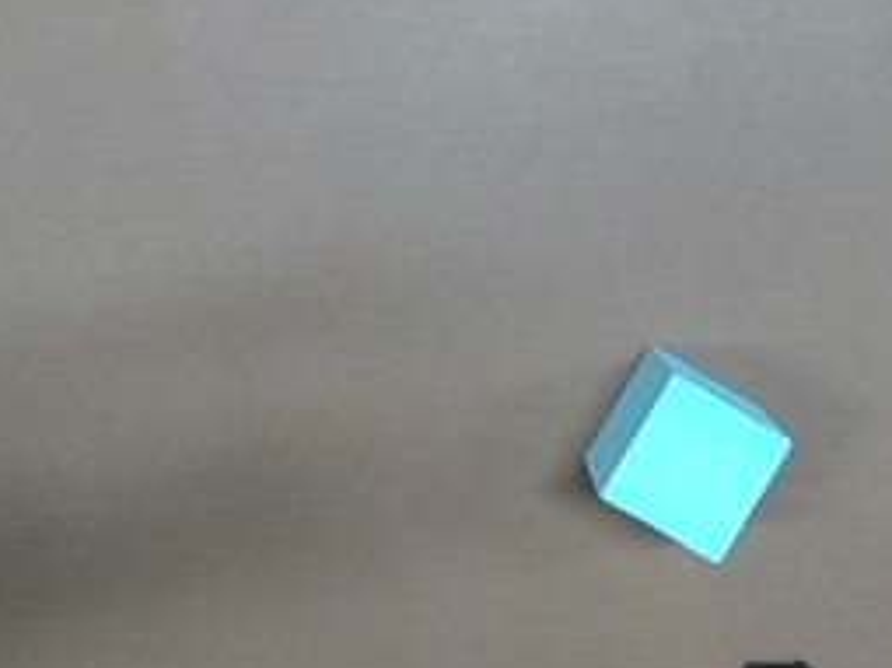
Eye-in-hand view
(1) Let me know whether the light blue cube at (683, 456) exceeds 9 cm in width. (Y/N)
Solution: N
